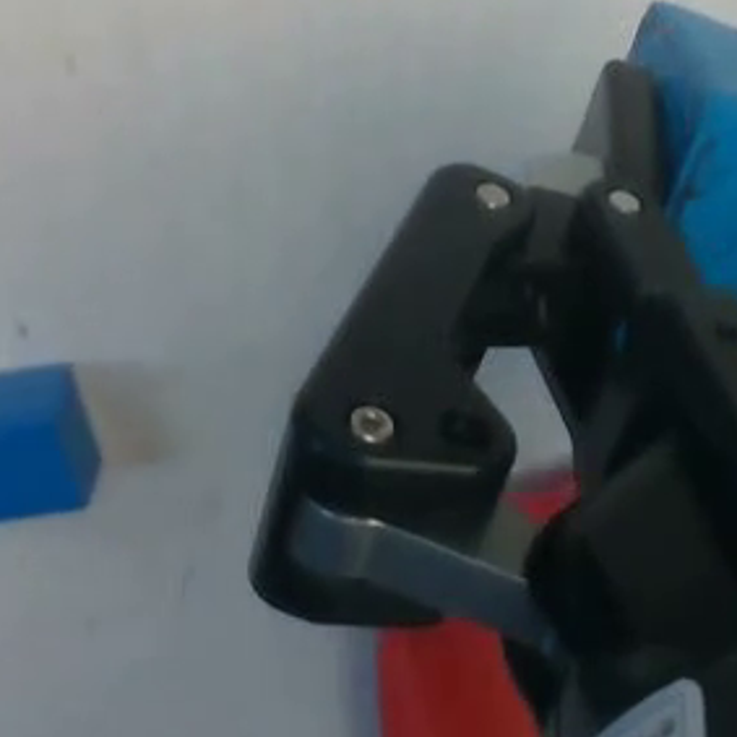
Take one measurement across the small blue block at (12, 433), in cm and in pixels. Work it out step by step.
True size ≈ 3.6 cm
Opposite edges: (4, 374), (25, 516)
Size in the image = √((25 − 4)² + (516 − 374)²) = 144 px
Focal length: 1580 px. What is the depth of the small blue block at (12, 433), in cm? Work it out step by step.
Depth = focal length × true size ÷ size in the image = 1580 × 3.6 ÷ 144 = 39.5 cm
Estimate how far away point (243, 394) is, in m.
0.411
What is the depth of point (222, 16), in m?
0.366
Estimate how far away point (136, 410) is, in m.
0.410
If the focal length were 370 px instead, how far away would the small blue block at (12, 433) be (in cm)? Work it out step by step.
Depth = focal length × true size ÷ size in the image = 370 × 3.6 ÷ 144 = 9.2 cm
